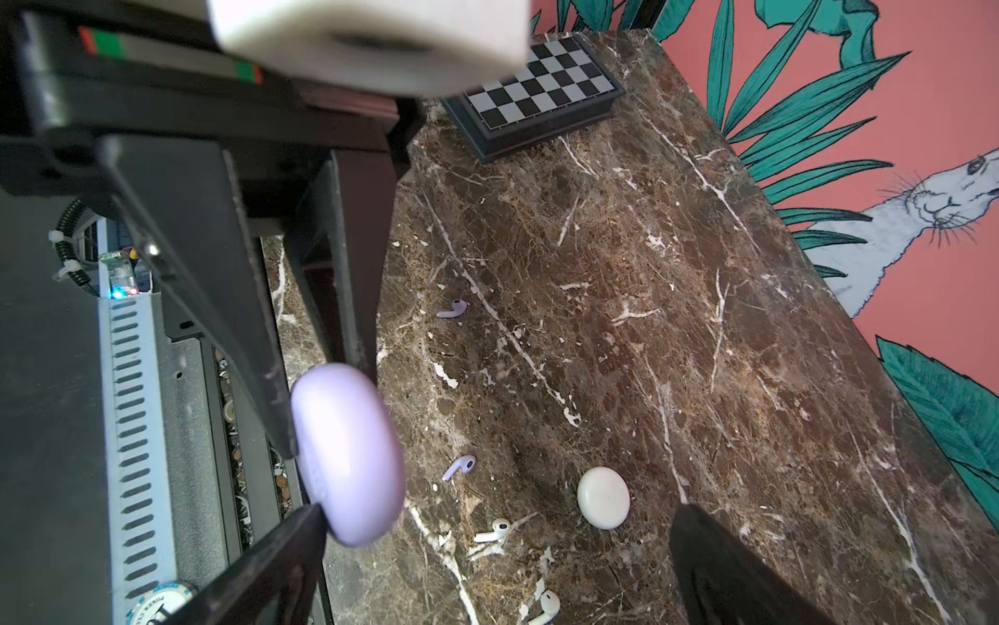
**narrower than 100 mm, the closed white case @ (604,496)? (yes/no)**
yes

